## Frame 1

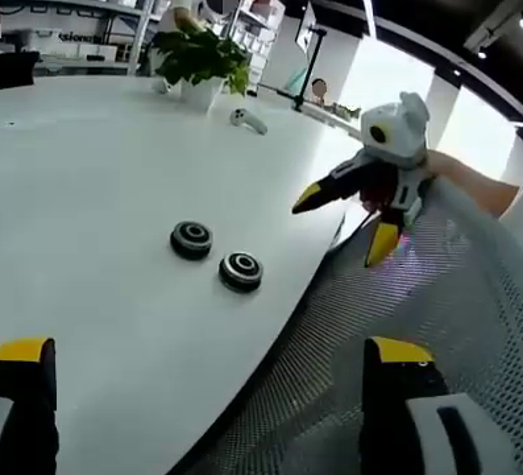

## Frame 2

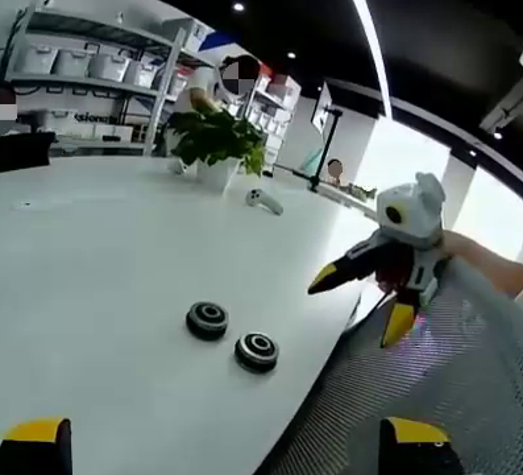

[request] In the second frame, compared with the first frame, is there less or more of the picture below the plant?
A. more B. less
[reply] B. less
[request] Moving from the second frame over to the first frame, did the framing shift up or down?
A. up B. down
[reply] B. down
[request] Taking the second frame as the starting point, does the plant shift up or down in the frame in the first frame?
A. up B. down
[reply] A. up
